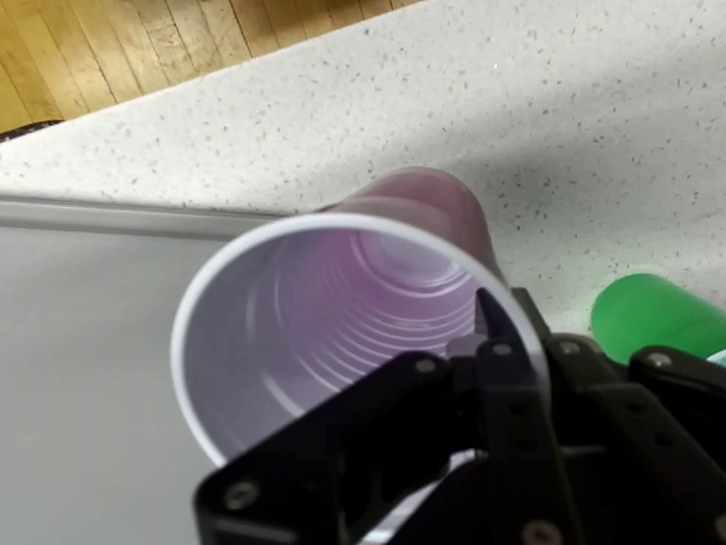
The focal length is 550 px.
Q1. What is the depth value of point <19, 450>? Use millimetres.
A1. Around 385 mm.

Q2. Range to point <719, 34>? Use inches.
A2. Roughly 10.9 in from the viewpoint.

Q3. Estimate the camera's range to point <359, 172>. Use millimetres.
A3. Close to 312 mm.

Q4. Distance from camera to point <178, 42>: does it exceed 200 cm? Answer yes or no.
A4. no

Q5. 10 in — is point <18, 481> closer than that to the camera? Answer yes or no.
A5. no

